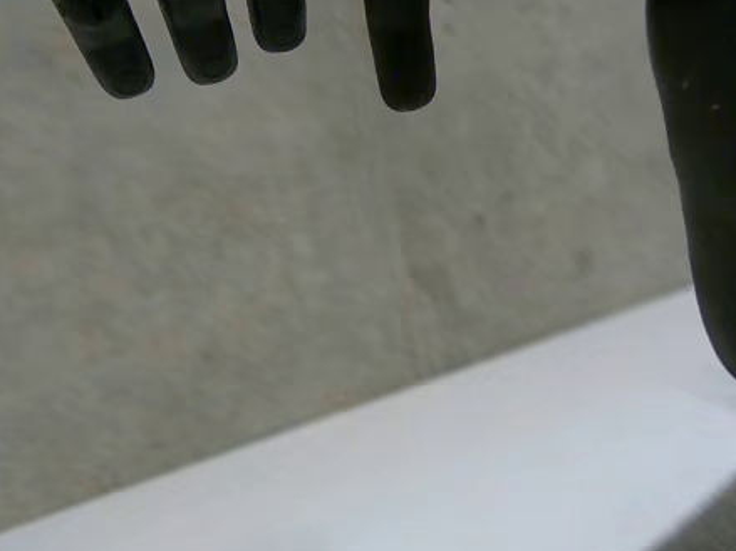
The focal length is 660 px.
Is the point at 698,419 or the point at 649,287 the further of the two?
the point at 649,287

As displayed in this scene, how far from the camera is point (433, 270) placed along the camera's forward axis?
69.5cm

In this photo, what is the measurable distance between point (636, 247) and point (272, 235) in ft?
1.381

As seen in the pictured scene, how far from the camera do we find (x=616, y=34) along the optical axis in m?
0.707

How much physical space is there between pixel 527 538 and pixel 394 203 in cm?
35.1

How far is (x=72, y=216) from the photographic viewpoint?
1.967 ft

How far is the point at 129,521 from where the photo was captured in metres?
0.589

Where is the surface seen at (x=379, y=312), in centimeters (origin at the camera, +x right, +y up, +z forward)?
(1.3, -3.8, 68.6)

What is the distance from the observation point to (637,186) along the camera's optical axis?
0.743 metres

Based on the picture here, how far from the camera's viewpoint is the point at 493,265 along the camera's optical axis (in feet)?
2.336

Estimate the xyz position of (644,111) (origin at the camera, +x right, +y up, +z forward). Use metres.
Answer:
(0.317, 0.188, 0.731)

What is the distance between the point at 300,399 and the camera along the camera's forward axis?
2.224 ft

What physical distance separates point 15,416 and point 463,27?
56.7 cm

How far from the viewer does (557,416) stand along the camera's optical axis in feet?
1.902

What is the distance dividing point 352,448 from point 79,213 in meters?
0.326

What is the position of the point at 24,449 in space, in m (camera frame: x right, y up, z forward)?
(-0.314, -0.160, 0.621)

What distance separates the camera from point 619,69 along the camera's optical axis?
715 millimetres

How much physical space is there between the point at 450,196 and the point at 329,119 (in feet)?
0.488

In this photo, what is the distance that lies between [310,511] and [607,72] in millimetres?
549

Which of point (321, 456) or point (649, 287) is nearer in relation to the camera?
point (321, 456)

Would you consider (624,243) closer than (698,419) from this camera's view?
No
